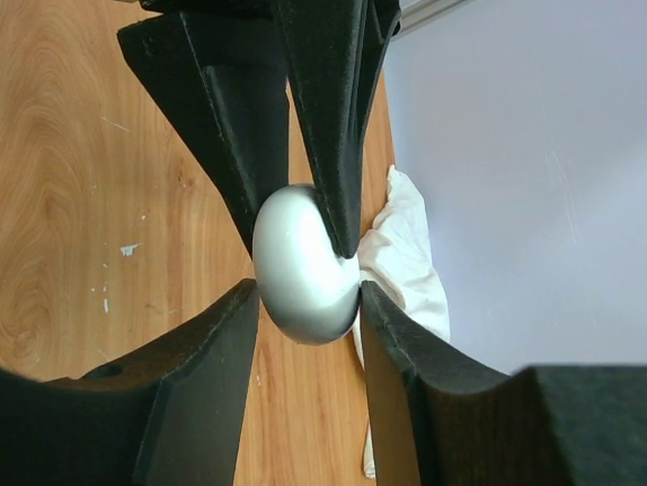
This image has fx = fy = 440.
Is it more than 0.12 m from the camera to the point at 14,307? Yes.
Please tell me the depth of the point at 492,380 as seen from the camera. 0.066 m, roughly.
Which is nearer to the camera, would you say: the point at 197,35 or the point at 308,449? The point at 197,35 is the nearer one.
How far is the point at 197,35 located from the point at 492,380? Straight line: 0.110 m.
